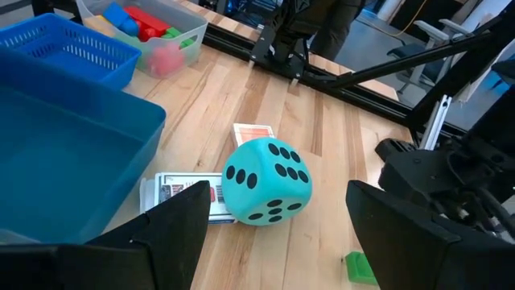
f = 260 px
How wide must the gripper open to fit around the cyan die?
About 10.7 centimeters
Quick one: depth of the cyan die?
About 26.9 centimeters
